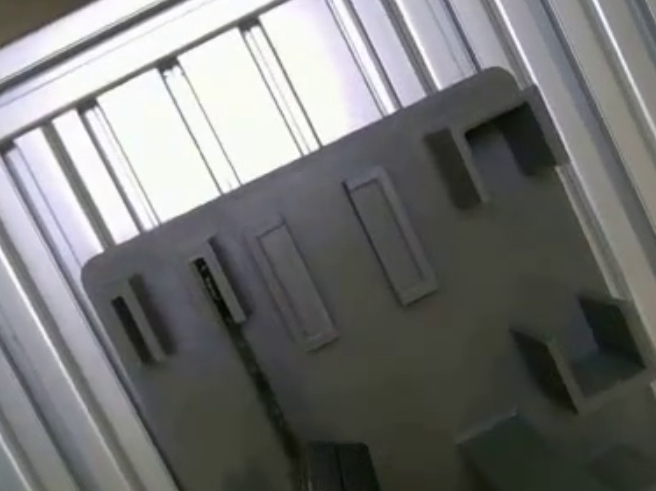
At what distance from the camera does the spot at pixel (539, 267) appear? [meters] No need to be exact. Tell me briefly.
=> The spot at pixel (539, 267) is at a depth of 0.31 meters.
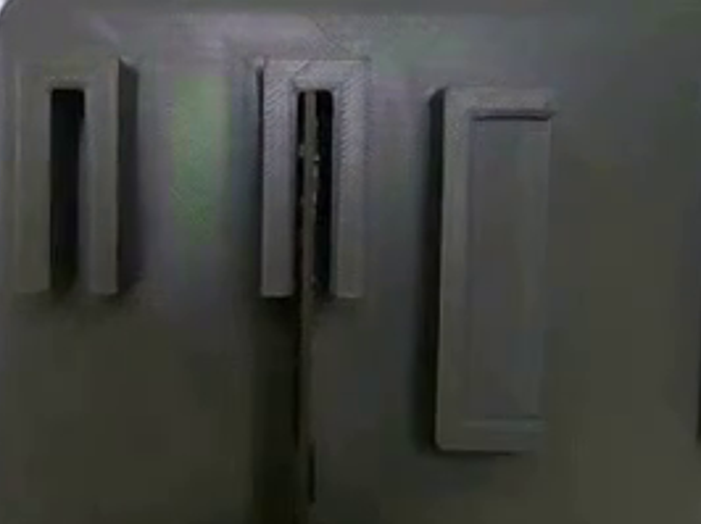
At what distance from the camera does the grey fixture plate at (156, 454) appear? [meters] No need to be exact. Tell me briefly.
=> The grey fixture plate at (156, 454) is at a depth of 0.17 meters.
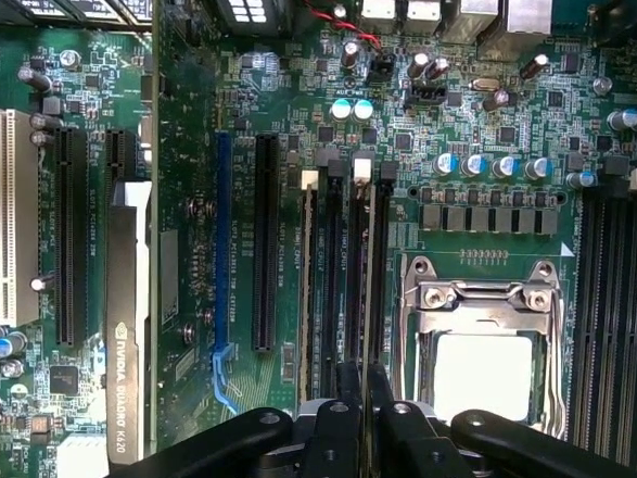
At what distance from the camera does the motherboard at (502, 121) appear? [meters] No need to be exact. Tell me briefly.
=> The motherboard at (502, 121) is at a depth of 0.18 meters.
